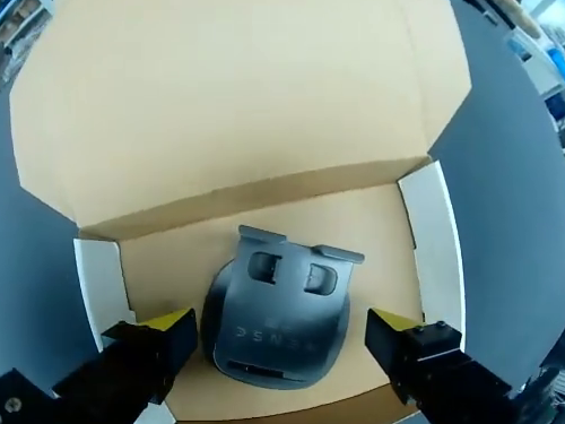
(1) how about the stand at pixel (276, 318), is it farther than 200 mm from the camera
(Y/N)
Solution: N
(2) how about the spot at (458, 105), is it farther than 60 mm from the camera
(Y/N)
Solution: Y
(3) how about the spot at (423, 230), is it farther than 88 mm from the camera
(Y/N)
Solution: Y
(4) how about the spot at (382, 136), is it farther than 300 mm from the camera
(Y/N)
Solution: N
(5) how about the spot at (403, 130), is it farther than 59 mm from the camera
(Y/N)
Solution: Y
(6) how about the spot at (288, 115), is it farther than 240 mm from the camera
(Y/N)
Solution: N
